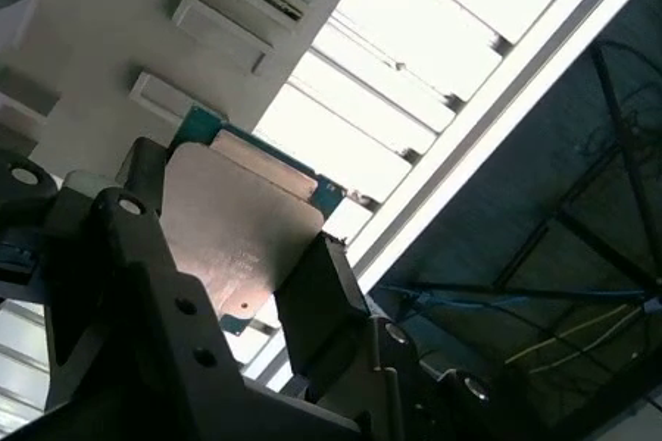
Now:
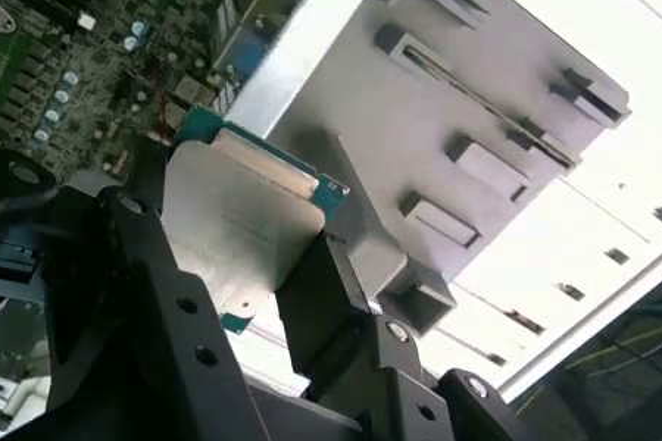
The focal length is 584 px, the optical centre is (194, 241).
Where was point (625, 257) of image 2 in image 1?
[418, 155]
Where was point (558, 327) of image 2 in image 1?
[357, 245]
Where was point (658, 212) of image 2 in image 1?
[444, 95]
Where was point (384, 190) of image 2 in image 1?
[106, 62]
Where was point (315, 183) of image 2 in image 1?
moved
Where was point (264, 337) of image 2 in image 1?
hidden
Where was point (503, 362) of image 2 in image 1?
hidden
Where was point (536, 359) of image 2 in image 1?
hidden
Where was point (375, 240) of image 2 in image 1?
out of view
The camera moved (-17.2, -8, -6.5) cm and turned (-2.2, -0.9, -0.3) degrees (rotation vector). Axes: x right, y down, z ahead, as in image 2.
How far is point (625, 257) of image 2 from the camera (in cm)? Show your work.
Same point in image 1: (418, 155)
Lens distortion: small
With the camera's turn undone = (418, 155) rotated by (2.2, 0.9, 0.3) degrees = (431, 133)
Parallax in x = 431 - 625 = -194 px
Pixels from centre = 431 - 194 = 237 px
Depth = (focal length × move right - pixels from centre × move ahead) / parallax = (584 × (-17.2) - 237 × (-6.5)) / (-194) = (-10044.8 - (-1540.5)) / (-194) = -8504.3 / (-194) = 43.8 cm
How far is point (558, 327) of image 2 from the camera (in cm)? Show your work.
Same point in image 1: (357, 245)
Lens distortion: small
With the camera's turn undone = (357, 245) rotated by (2.2, 0.9, 0.3) degrees = (367, 223)
Parallax in x = 367 - 558 = -191 px
Pixels from centre = 367 - 194 = 173 px
Depth = (focal length × move right - pixels from centre × move ahead) / parallax = (584 × (-17.2) - 173 × (-6.5)) / (-191) = (-10044.8 - (-1124.5)) / (-191) = -8920.3 / (-191) = 46.7 cm
